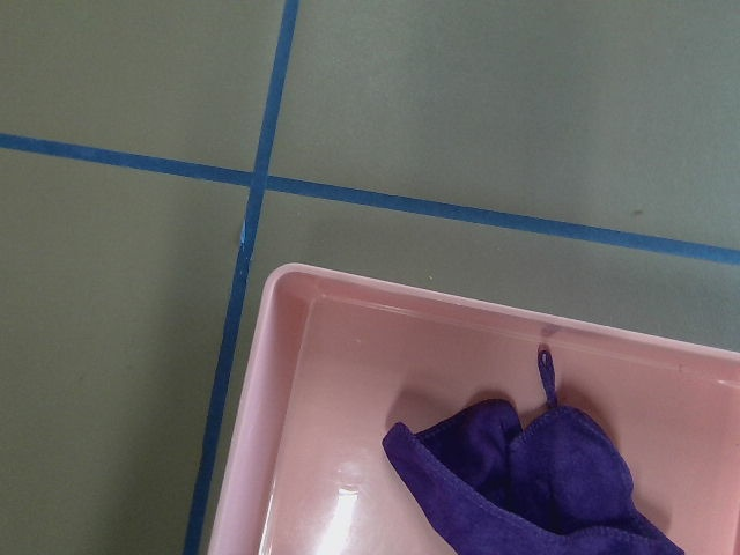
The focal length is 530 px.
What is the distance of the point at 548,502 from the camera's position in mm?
328

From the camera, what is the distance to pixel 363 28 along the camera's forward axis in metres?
0.377

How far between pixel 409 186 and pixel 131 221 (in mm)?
194

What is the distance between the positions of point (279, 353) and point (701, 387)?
0.277 meters

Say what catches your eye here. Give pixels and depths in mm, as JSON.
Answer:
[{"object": "cloth", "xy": [544, 474], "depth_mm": 330}, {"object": "tray", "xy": [300, 439], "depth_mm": 353}]

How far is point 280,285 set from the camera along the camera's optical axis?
268 millimetres

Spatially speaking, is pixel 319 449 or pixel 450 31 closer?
pixel 319 449

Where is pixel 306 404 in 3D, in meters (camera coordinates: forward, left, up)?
(0.355, 0.043, -0.085)

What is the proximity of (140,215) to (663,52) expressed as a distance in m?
0.382

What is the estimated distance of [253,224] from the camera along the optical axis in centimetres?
36.8

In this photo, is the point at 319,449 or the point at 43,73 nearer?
the point at 319,449

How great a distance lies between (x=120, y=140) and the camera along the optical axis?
0.374 m

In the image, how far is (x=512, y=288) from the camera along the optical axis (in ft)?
1.191

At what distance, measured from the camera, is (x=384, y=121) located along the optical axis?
0.372 m

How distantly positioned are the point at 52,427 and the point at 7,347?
2.48 inches

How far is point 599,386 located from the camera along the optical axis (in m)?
0.354

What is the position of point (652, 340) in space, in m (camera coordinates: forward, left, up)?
(0.257, -0.136, -0.031)
